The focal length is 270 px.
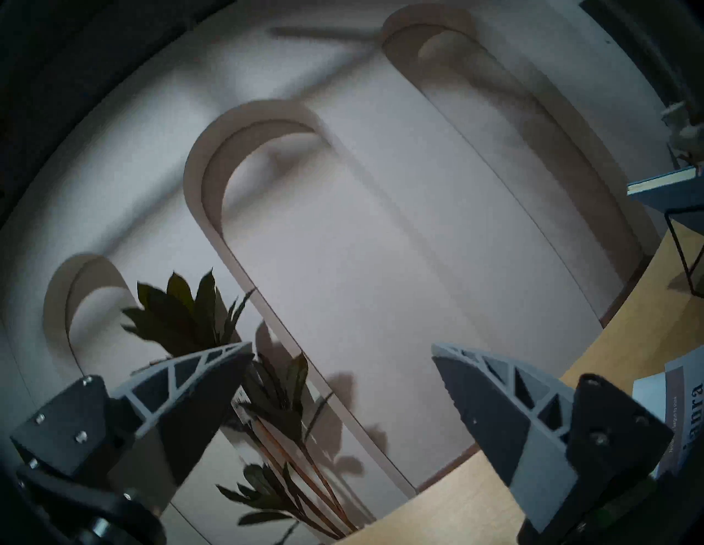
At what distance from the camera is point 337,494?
3.693 ft

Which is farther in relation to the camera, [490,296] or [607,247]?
[607,247]

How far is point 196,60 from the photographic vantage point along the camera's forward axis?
4.393 feet

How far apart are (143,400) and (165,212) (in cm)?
148.6

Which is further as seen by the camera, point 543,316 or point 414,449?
point 414,449

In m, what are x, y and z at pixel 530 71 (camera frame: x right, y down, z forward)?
(1.140, -1.223, 1.348)

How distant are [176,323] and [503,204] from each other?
1475mm

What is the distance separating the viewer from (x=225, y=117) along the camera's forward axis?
1.328m

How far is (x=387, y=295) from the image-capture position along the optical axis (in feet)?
4.524

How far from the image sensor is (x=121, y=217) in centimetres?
125.4

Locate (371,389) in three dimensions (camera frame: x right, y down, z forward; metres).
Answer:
(0.136, 0.614, 1.345)

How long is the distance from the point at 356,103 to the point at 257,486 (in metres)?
1.805

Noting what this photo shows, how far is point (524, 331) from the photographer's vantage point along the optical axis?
3.836 ft

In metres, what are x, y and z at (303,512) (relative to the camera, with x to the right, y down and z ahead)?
(-0.159, 0.925, 0.884)

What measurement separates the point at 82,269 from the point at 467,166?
2.306m

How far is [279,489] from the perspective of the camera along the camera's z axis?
36.88 inches

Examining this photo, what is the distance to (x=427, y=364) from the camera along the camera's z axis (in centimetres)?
134.3

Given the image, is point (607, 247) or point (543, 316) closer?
point (543, 316)

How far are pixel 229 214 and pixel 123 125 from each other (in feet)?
2.873

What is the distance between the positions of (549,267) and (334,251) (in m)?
1.067

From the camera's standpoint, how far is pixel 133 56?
1315mm
